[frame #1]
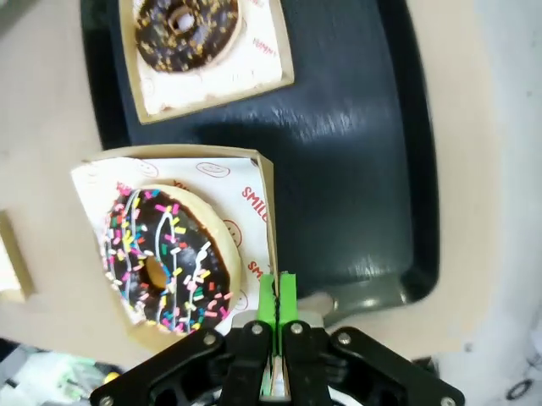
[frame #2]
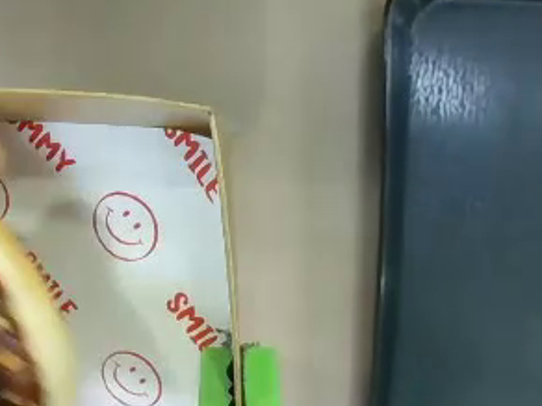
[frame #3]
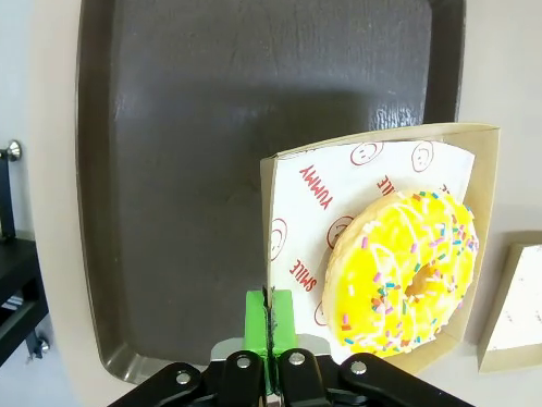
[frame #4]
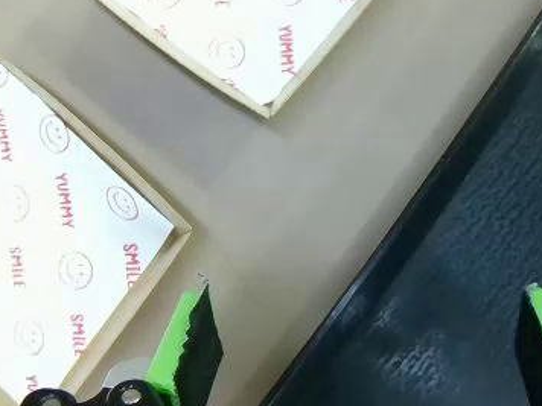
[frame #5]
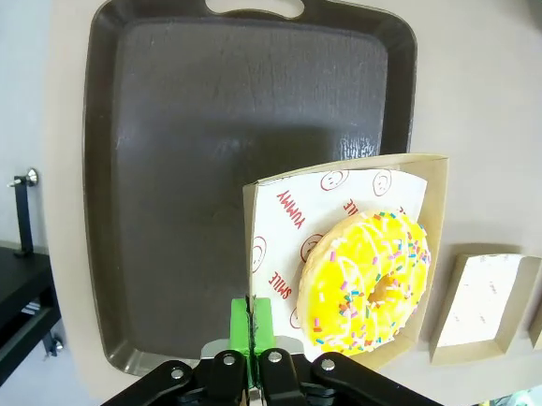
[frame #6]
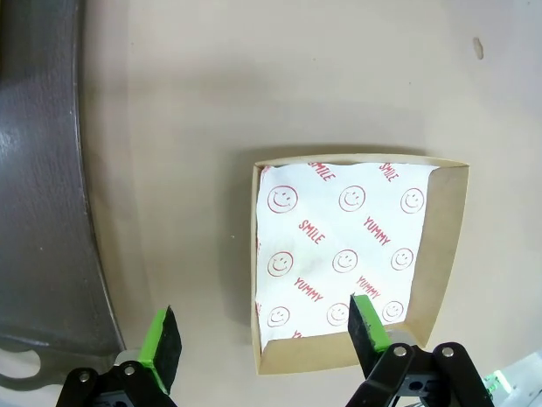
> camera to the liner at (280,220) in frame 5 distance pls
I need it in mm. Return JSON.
{"estimate_mm": 154}
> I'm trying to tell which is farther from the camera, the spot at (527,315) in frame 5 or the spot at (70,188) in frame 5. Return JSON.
{"estimate": "spot at (527,315) in frame 5"}
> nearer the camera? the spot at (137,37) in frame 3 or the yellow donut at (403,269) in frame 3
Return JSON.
{"estimate": "yellow donut at (403,269) in frame 3"}
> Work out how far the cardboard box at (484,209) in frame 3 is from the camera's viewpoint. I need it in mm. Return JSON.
{"estimate_mm": 189}
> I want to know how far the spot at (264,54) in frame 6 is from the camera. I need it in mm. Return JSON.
{"estimate_mm": 164}
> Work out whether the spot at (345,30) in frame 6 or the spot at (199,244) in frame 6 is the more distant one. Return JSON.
{"estimate": "spot at (199,244) in frame 6"}
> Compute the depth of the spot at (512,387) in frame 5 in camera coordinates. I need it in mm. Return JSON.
{"estimate_mm": 406}
